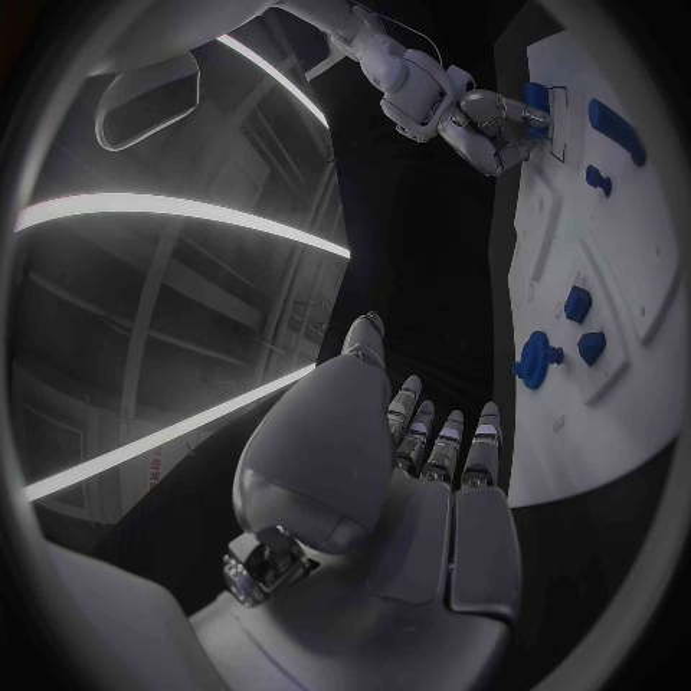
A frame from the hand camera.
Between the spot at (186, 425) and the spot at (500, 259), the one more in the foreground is the spot at (500, 259).
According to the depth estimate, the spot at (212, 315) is 190.2 cm from the camera.
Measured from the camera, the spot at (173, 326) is 152.7 cm away.
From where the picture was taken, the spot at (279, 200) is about 230.4 cm away.
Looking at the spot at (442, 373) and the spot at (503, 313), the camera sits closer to the spot at (503, 313).
